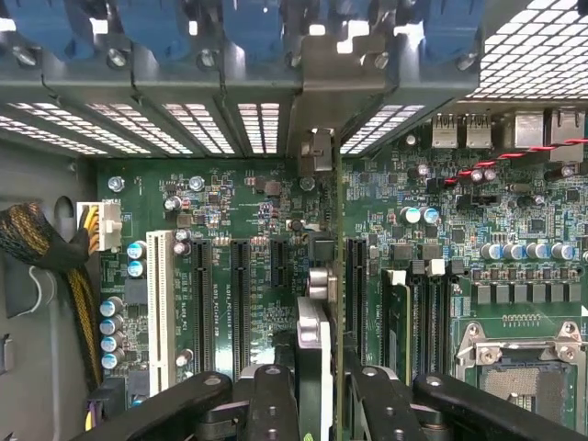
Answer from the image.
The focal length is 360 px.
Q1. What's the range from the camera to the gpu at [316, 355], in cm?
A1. 11.9 centimetres.

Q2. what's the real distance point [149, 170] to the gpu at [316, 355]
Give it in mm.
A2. 131 millimetres.

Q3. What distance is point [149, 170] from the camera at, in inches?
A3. 7.5 inches.

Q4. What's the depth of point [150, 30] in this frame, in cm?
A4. 7.3 centimetres.

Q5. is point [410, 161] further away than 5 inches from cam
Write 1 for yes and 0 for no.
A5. 1

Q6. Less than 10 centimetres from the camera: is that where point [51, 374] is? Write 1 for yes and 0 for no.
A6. 0

